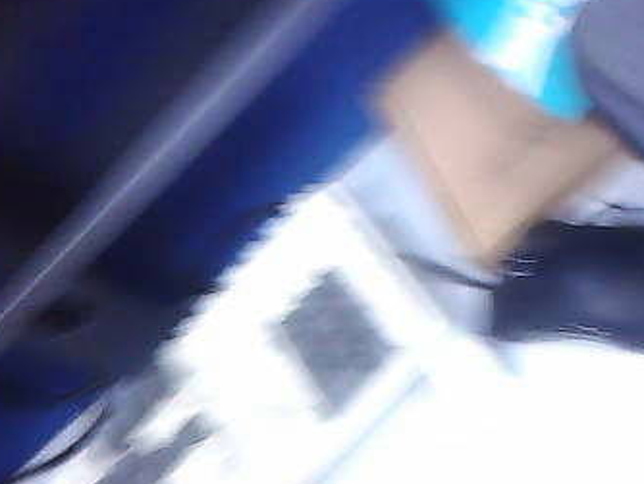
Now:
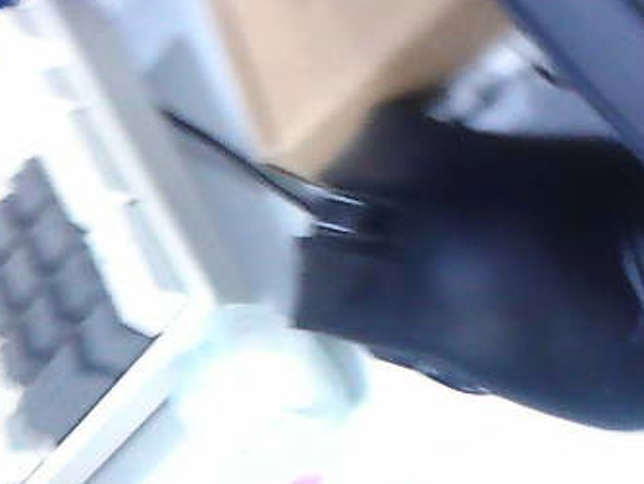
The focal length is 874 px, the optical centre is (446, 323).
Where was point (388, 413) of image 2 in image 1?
[534, 374]
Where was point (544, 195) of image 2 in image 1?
[628, 245]
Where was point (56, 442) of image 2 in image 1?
[343, 417]
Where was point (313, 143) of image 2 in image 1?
[499, 245]
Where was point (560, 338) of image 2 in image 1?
[639, 305]
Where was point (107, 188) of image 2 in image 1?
[384, 274]
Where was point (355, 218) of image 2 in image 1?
[532, 269]
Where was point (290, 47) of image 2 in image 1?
[483, 203]
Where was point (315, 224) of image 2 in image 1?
[506, 278]
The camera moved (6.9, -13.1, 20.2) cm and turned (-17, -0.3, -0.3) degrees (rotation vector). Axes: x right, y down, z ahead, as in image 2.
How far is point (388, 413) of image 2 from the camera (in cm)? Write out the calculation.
In image 1: (534, 374)
Lens distortion: small
Without the rotation = (534, 374) rotated by (17, 0.3, 0.3) degrees = (542, 111)
Disparity in y = 111 - 413 = -302 px
Pixels from centre = 111 - 323 = -212 px
Depth = (focal length * move down - pixels from centre * move ahead) / disparity = (874 * (-13.1) - (-212) * 20.2) / (-302) = (-11449.4 - (-4282.4)) / (-302) = -7167 / (-302) = 23.7 cm
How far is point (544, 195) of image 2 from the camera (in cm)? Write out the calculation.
In image 1: (628, 245)
Lens distortion: small
Without the rotation = (628, 245) rotated by (17, 0.3, 0.3) degrees = (648, -31)
Disparity in y = -31 - 195 = -226 px
Pixels from centre = -31 - 323 = -354 px
Depth = (focal length * move down - pixels from centre * move ahead) / disparity = (874 * (-13.1) - (-354) * 20.2) / (-226) = (-11449.4 - (-7150.8)) / (-226) = -4298.6 / (-226) = 19.0 cm
